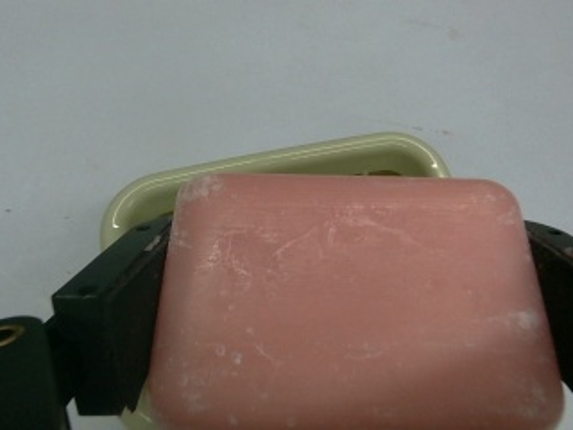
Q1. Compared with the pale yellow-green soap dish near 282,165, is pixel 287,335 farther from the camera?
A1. No

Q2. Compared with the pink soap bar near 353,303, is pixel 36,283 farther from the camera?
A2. Yes

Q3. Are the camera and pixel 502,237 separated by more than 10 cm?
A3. No

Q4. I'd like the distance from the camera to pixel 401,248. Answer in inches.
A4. Approximately 2.9 in

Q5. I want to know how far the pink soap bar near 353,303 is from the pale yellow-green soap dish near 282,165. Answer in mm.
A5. Approximately 80 mm

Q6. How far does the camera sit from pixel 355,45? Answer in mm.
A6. Approximately 207 mm

